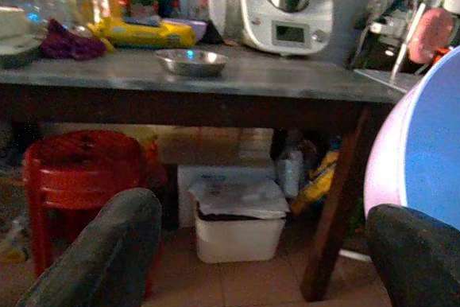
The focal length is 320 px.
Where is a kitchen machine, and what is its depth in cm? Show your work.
Position in the image: (285, 23)
Edge pixels: (242, 27), (332, 27)
Apparent size = 332 - 242 = 90 px
Actual size ≈ 27.9 cm
Distance from the camera = focal length × actual size / apparent size = 320 × 27.9 / 90 = 99.2 cm
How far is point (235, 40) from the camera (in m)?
1.129
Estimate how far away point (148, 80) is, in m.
0.586
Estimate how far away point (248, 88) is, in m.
0.622
